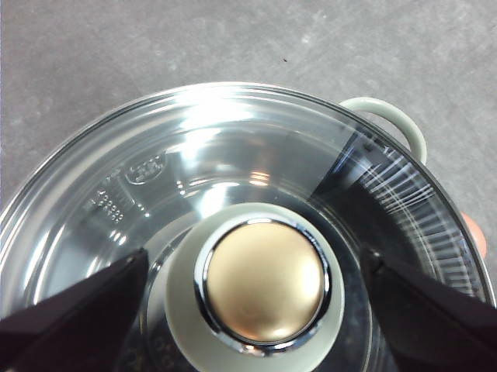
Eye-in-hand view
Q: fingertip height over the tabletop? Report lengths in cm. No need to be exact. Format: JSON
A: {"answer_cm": 18}
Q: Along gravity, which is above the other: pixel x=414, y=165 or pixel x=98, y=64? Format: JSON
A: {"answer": "pixel x=414, y=165"}
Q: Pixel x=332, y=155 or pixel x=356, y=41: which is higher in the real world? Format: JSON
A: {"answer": "pixel x=332, y=155"}
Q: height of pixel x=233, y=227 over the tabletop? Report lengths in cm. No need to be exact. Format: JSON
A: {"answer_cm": 19}
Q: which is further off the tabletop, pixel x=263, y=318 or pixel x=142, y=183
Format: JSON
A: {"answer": "pixel x=263, y=318"}
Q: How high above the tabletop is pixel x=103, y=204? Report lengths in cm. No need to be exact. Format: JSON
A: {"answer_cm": 11}
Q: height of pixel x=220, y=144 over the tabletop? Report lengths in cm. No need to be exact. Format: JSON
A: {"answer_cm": 12}
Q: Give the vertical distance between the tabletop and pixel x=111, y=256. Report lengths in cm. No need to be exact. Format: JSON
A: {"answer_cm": 9}
